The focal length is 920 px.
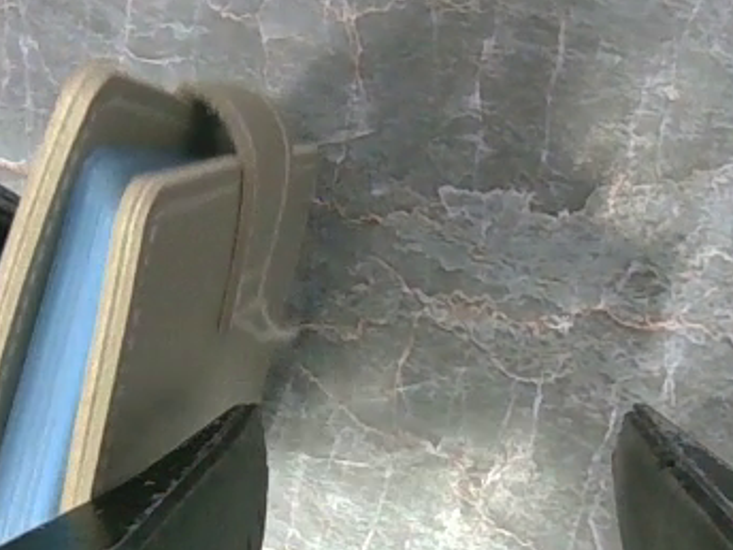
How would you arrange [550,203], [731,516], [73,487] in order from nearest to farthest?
[731,516], [73,487], [550,203]

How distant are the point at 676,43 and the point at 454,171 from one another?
0.157 feet

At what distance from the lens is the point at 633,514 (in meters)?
0.13

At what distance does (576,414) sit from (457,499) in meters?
0.03

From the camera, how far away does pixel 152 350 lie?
12.7 centimetres

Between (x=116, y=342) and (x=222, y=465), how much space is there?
0.02 meters

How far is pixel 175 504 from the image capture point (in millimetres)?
102

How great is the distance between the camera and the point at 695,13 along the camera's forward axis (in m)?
0.16

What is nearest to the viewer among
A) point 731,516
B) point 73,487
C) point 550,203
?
point 731,516

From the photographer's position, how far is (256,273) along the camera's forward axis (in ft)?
0.54

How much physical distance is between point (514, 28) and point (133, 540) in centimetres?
12.1

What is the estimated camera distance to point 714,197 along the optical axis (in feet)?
0.51

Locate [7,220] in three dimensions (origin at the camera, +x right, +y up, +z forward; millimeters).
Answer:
(-56, 8, 151)

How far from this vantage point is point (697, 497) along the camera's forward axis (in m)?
0.10

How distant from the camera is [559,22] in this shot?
169 millimetres

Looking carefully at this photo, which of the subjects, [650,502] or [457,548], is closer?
[650,502]

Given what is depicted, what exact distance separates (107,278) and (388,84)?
3.55 inches

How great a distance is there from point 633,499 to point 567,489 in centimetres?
4.2

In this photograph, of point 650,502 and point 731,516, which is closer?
point 731,516

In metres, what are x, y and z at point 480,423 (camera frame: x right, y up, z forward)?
(0.023, -0.029, 0.180)

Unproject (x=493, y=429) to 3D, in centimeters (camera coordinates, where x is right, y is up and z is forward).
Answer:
(2.5, -3.0, 17.8)

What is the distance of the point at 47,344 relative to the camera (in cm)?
12.0
